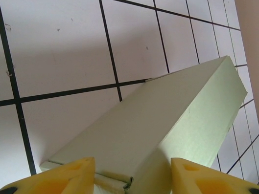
| larger camera distance pixel (160, 23) or the paper box at (168, 135) | Pixel (160, 23) |
| distance from camera to pixel (155, 29) | 27.1 cm |
| pixel (195, 11) depth (from camera) | 36.7 cm |
| how much farther pixel (178, 64) is than pixel (43, 56) | 14.0 cm |
| pixel (173, 80) or pixel (117, 39) farther away | Pixel (117, 39) |
| distance pixel (195, 11) to pixel (178, 64) | 14.2 cm |
